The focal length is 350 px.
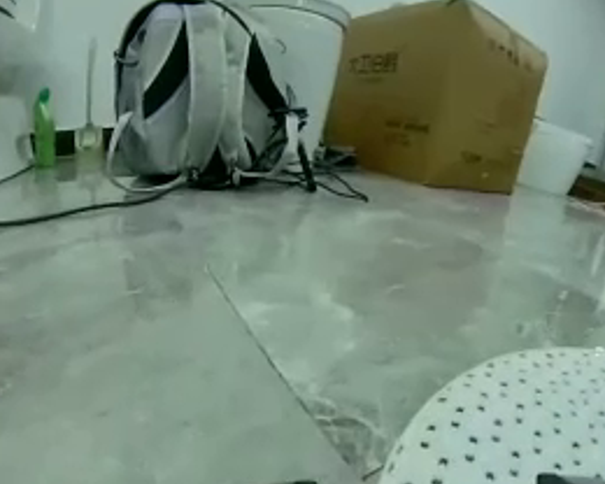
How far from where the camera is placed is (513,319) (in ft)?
0.906

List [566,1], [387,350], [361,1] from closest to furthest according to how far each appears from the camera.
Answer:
[387,350] → [361,1] → [566,1]

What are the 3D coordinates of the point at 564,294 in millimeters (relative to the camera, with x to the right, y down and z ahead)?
(315, 54, 344)

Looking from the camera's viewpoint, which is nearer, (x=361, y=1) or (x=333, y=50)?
(x=333, y=50)

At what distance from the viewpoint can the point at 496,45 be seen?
3.442ft

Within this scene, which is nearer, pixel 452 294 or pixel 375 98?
pixel 452 294

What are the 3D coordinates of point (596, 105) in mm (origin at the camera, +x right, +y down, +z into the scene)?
(3026, -1706, 2932)

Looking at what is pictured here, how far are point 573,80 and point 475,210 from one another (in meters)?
3.065

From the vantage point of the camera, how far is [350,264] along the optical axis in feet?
1.276

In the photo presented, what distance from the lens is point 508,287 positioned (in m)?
0.352

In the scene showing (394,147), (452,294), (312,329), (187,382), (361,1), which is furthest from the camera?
(361,1)

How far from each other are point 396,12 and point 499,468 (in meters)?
1.518

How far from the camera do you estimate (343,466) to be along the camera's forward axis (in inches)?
5.48

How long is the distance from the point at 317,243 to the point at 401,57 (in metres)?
1.090

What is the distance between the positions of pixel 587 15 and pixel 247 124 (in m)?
3.616

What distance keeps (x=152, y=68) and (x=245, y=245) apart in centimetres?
49.2

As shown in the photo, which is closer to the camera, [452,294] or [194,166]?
[452,294]

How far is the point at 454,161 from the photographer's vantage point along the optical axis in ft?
3.830

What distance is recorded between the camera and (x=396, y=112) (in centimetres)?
126.6

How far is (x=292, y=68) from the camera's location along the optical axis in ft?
2.938

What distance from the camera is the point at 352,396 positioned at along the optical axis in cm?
18.5

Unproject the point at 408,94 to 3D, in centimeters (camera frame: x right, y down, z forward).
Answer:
(34.6, -54.0, 121.1)

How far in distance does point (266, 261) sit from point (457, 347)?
0.718 ft
